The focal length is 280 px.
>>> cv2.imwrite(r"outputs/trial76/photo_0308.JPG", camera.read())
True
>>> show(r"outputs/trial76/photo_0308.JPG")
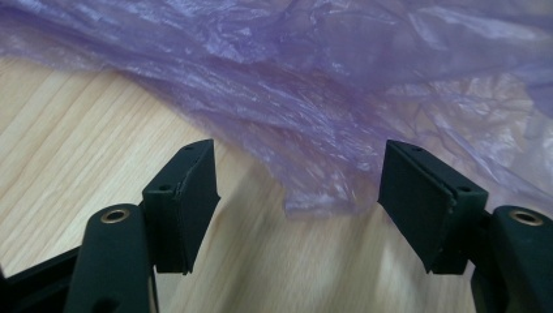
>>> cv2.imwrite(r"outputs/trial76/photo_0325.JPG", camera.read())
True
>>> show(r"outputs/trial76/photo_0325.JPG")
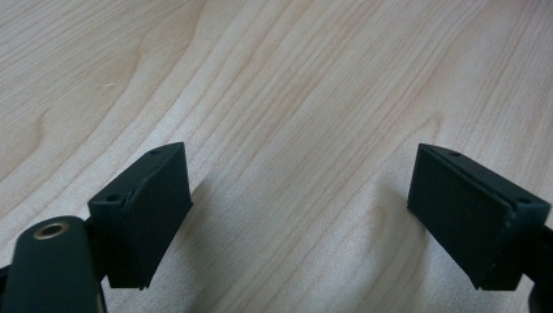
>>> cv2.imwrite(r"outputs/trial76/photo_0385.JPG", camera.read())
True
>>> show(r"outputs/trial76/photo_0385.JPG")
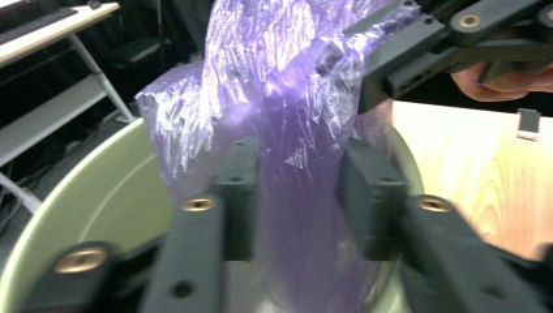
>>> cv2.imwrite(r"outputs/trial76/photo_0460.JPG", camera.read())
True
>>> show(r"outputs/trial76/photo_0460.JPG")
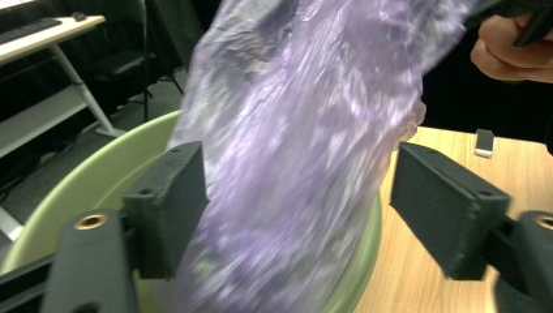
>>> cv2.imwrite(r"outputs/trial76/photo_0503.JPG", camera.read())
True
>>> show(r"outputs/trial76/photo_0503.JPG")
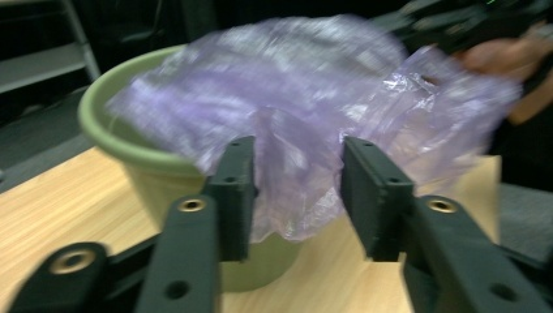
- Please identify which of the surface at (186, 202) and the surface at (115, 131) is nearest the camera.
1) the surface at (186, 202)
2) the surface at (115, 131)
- 1)
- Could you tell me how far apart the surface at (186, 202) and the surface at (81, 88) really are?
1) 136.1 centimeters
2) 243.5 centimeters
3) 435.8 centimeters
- 2)
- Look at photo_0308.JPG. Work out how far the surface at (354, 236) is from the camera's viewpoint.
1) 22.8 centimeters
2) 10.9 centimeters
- 2)
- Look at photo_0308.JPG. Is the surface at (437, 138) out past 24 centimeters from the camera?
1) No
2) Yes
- 1)
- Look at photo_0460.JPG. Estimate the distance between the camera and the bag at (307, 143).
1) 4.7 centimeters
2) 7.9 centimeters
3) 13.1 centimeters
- 3)
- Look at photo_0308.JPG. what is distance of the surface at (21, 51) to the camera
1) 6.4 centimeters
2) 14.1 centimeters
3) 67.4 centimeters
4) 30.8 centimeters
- 2)
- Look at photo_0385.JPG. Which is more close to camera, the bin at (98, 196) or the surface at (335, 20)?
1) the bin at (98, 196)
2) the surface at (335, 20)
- 2)
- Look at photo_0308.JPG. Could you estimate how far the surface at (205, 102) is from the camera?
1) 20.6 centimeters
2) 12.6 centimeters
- 2)
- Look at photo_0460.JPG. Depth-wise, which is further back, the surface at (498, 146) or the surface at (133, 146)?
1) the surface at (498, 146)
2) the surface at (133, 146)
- 1)
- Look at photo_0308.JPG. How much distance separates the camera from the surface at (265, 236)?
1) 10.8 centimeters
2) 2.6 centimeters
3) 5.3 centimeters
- 1)
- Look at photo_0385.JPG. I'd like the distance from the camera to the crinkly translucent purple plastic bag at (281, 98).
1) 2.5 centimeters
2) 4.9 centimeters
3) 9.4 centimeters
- 3)
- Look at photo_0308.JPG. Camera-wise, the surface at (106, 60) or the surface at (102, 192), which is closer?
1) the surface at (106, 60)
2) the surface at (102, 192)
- 2)
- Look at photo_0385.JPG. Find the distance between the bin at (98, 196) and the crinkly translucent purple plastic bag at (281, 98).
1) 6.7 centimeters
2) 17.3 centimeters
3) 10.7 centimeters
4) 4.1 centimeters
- 2)
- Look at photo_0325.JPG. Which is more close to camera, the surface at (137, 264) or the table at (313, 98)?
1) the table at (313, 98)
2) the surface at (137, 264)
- 2)
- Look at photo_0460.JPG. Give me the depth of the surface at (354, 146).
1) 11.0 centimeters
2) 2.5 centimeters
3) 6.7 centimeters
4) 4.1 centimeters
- 1)
